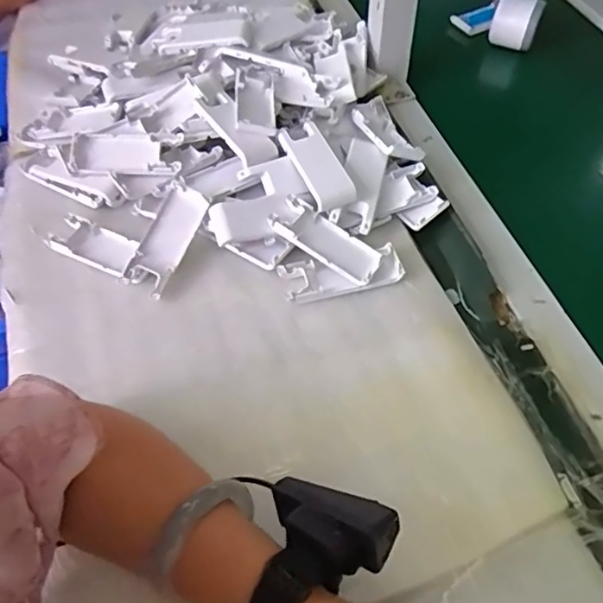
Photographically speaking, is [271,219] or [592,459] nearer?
[592,459]

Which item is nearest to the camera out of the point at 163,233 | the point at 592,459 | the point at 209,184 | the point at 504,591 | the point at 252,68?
the point at 504,591

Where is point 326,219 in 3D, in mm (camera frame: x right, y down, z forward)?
(22, -73, 506)

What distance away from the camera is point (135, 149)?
1.760 feet

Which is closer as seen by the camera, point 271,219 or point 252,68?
point 271,219

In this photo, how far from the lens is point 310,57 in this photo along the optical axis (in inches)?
25.34

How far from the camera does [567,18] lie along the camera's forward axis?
2.337ft

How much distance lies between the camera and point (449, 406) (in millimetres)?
414

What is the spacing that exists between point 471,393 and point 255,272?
0.20m

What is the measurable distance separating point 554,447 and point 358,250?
0.22m

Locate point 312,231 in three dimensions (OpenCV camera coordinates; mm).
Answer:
(10, -61, 500)

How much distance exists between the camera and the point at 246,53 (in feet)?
2.00

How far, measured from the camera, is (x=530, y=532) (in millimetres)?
369

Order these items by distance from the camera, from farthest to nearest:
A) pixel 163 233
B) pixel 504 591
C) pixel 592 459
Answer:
pixel 163 233 → pixel 592 459 → pixel 504 591

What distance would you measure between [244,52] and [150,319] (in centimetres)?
31.9

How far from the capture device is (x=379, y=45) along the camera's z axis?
0.64m

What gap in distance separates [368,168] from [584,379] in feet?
0.85

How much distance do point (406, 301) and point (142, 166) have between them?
27.5 centimetres

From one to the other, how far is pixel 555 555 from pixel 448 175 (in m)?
0.35

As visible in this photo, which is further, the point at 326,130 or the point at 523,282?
the point at 326,130

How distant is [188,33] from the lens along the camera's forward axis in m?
0.64

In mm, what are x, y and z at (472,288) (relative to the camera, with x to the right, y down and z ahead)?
(147, -11, 487)

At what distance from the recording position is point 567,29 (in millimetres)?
718
